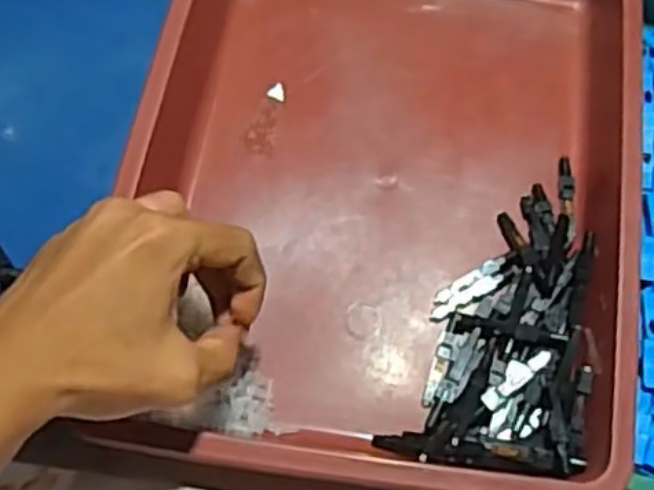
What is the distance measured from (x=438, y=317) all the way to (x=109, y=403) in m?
0.188

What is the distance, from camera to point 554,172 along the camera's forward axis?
1.603 feet

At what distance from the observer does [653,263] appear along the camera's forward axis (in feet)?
1.463

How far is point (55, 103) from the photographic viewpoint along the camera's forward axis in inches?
21.01

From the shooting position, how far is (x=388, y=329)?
464 mm

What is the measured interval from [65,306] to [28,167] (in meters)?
0.221

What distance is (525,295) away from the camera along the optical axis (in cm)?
45.6

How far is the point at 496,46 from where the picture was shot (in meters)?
0.531

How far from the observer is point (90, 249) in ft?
1.159

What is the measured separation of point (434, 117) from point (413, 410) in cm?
18.0

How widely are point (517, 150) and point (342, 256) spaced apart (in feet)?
0.403

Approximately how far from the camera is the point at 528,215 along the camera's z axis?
47.8 centimetres

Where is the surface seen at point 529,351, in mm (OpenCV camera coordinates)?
(107, 56, 441)

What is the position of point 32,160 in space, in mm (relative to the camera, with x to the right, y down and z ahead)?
(-178, -52, 534)

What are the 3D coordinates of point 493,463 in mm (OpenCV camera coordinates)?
(81, 106, 411)

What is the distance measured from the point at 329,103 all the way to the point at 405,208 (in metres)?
0.083

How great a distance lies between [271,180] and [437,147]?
100 millimetres

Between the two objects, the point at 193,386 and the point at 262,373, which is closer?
the point at 193,386

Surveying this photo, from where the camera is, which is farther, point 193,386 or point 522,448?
point 522,448

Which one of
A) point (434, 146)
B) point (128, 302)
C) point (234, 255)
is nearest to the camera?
point (128, 302)

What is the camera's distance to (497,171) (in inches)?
19.44

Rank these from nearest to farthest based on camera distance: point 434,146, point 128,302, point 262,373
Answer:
1. point 128,302
2. point 262,373
3. point 434,146
